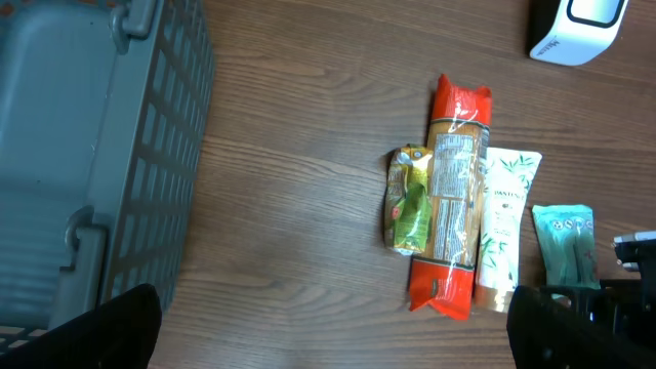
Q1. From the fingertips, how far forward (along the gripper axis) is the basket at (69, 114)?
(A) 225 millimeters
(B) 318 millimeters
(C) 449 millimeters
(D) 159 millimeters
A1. (B) 318 millimeters

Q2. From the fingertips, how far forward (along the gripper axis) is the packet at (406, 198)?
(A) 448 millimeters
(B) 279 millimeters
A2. (B) 279 millimeters

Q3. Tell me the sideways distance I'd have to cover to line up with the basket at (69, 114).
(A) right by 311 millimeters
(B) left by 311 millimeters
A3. (B) left by 311 millimeters

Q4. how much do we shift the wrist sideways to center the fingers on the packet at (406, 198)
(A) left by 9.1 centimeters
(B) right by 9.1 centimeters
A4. (B) right by 9.1 centimeters

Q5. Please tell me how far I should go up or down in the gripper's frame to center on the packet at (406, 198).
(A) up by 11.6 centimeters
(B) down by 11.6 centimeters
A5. (B) down by 11.6 centimeters

